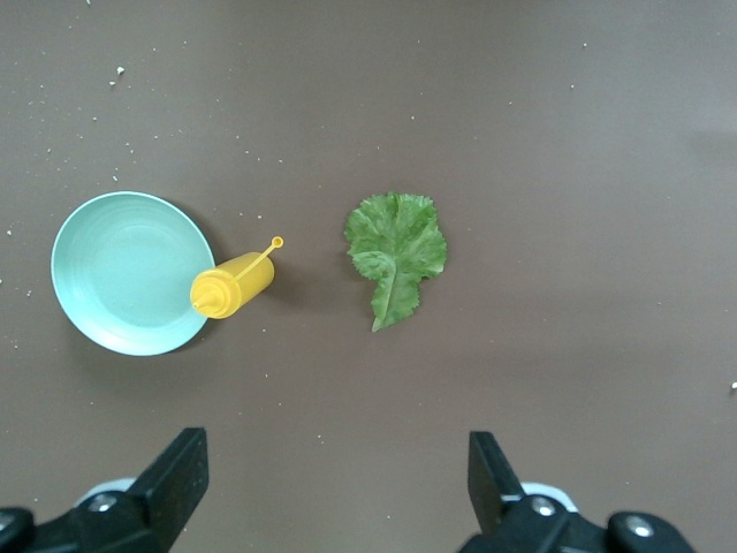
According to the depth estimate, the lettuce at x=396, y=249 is 53.1 centimetres from the camera.
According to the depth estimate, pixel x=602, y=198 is 53.1 centimetres from the camera.
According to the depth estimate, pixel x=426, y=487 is 60.1 centimetres from the camera.
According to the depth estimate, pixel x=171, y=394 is 58.1 centimetres from the camera.
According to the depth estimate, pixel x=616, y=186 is 52.9 centimetres from the camera.
